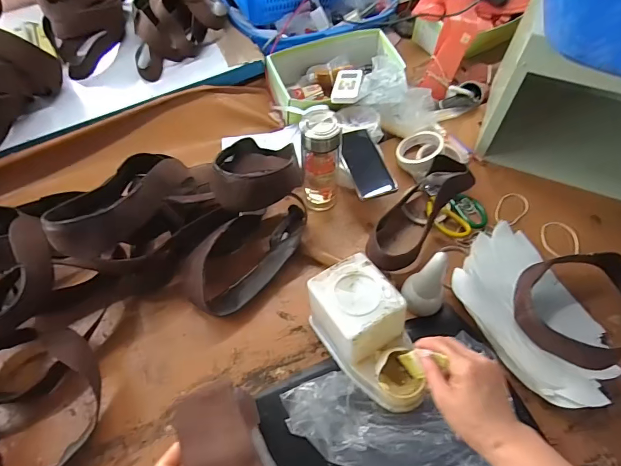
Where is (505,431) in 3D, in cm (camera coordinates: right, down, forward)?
(19.0, 19.3, 38.6)

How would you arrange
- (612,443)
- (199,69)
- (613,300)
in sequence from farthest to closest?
(199,69)
(613,300)
(612,443)

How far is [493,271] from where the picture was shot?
685 millimetres

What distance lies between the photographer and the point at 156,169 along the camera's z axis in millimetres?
608

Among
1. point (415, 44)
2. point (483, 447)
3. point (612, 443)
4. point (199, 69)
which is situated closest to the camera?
point (483, 447)

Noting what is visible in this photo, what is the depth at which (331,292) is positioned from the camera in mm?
552

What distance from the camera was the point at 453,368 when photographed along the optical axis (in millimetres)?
429

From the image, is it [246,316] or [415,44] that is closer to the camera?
[246,316]

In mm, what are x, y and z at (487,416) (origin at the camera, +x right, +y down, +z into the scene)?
(178, 183, 398)

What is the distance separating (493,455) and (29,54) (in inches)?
39.56

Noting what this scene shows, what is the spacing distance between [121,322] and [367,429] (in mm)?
431

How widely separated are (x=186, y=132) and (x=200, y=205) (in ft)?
0.76

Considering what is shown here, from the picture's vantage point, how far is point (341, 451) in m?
0.53

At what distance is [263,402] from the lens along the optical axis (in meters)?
0.57

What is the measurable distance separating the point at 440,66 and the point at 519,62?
0.31m

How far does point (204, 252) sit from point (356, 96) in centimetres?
44.5

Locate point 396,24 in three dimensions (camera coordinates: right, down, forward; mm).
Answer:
(230, -555, 1057)

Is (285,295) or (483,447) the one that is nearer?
(483,447)

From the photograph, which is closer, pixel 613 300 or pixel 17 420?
pixel 17 420

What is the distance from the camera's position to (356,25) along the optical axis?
98.4 centimetres

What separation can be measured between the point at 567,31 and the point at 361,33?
53.9 centimetres

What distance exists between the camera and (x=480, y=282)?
0.67 m

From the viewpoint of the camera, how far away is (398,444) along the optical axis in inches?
21.19
